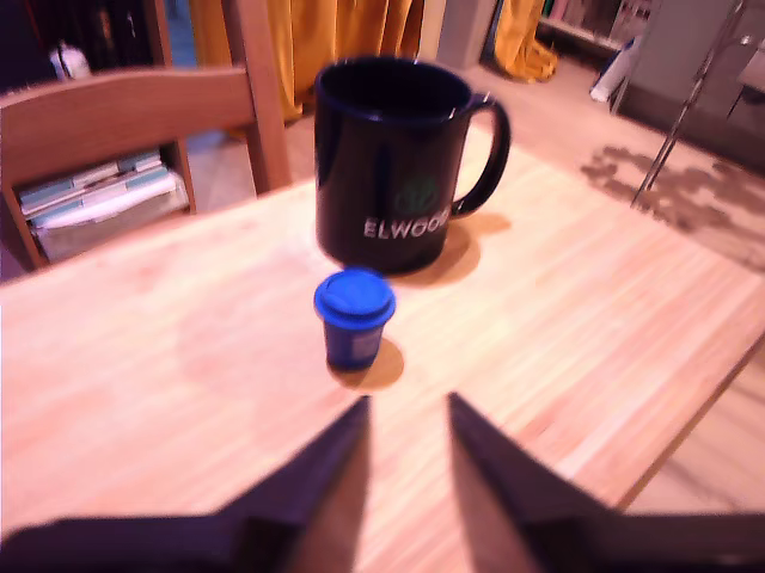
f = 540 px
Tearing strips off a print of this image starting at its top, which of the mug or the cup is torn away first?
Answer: the mug
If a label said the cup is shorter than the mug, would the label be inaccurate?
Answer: no
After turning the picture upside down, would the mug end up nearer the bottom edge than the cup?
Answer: yes
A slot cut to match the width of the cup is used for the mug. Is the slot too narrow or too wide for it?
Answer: too narrow
